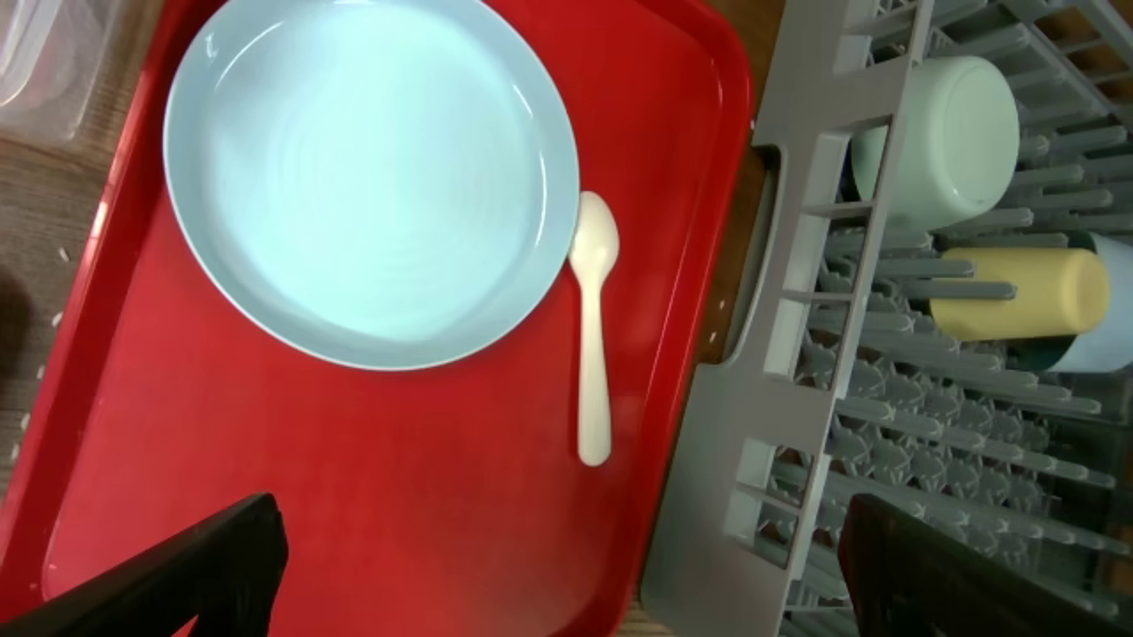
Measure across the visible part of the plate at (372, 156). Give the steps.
Physical span ~ 18.4 cm
Opposite edges: (169, 184), (578, 184)
Apparent span = 578 - 169 = 409 px
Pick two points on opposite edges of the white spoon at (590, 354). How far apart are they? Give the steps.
Physical span ~ 15.5 cm
Opposite edges: (586, 464), (596, 195)
Apparent span = sqrt((596 - 586)**2 + (464 - 195)**2) = 269 px
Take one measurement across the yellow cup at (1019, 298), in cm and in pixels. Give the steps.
Physical span ~ 6.1 cm
Opposite edges: (1019, 248), (1019, 337)
Apparent span = 337 - 248 = 89 px
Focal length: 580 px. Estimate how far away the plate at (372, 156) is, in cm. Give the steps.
Distance = focal length * physical span / apparent span = 580 * 18.4 / 409 = 26.1 cm
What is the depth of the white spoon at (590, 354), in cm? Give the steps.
Distance = focal length * physical span / apparent span = 580 * 15.5 / 269 = 33.4 cm
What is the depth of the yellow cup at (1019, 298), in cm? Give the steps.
Distance = focal length * physical span / apparent span = 580 * 6.1 / 89 = 39.8 cm
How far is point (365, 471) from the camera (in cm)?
28.5
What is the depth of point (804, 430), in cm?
30.2
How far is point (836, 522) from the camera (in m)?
0.42
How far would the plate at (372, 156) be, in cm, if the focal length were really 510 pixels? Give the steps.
Distance = focal length * physical span / apparent span = 510 * 18.4 / 409 = 22.9 cm
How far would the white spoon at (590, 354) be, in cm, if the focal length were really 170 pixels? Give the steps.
Distance = focal length * physical span / apparent span = 170 * 15.5 / 269 = 9.8 cm
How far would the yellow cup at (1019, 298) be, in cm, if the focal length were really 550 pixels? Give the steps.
Distance = focal length * physical span / apparent span = 550 * 6.1 / 89 = 37.7 cm
